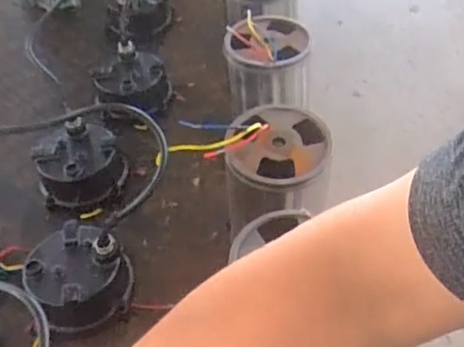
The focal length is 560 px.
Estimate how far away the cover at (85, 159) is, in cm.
80.4
